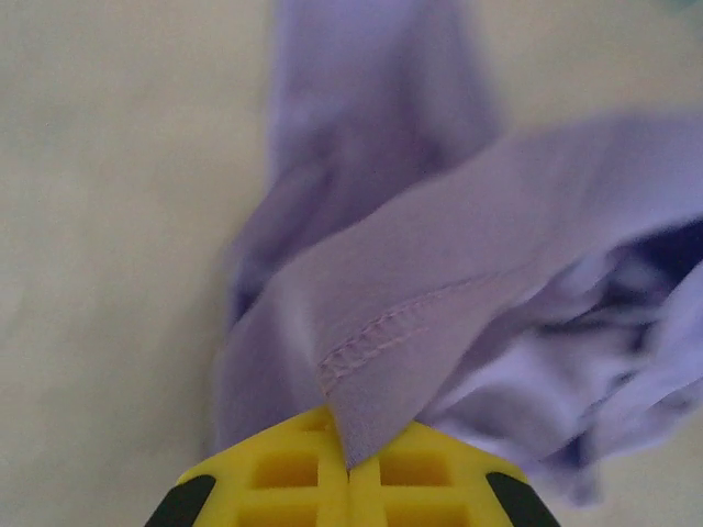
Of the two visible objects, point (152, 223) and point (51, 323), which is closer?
point (51, 323)

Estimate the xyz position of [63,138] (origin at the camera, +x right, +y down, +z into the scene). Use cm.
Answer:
(-12.3, -5.5, 18.6)

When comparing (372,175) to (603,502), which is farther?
(603,502)

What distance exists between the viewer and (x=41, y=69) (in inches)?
7.28

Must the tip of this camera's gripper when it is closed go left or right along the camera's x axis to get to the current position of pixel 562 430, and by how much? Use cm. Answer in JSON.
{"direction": "right", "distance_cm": 12.7}

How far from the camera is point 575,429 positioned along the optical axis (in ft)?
0.853

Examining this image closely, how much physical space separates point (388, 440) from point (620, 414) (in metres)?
0.298

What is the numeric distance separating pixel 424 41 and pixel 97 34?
192 mm

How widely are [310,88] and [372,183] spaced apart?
66mm

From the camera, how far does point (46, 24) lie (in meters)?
0.188

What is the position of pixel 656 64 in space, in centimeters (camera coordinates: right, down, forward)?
(33.7, -21.8, 46.3)

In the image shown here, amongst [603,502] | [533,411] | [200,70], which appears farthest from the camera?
[603,502]

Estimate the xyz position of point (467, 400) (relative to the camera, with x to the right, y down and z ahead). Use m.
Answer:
(0.066, 0.073, 0.233)

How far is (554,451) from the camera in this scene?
0.861ft

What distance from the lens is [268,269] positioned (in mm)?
218

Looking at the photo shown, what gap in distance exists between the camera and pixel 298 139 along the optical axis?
0.239m

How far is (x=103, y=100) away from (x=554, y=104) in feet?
1.110

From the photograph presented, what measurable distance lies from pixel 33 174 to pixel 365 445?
184 millimetres

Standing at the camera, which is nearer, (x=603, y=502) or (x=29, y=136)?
(x=29, y=136)

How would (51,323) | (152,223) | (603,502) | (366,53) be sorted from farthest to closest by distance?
(603,502) → (366,53) → (152,223) → (51,323)

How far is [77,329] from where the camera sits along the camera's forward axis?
7.03 inches

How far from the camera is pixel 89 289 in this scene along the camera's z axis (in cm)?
18.3

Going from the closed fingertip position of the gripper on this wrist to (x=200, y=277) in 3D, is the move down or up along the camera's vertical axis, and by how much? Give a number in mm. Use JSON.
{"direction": "up", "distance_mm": 29}

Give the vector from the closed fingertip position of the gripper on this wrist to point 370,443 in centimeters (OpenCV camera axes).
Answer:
(0.3, -0.5, -2.1)

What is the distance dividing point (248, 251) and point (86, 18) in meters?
0.130

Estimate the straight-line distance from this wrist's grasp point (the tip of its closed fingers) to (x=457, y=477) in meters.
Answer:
0.034

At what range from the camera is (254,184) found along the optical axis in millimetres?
225
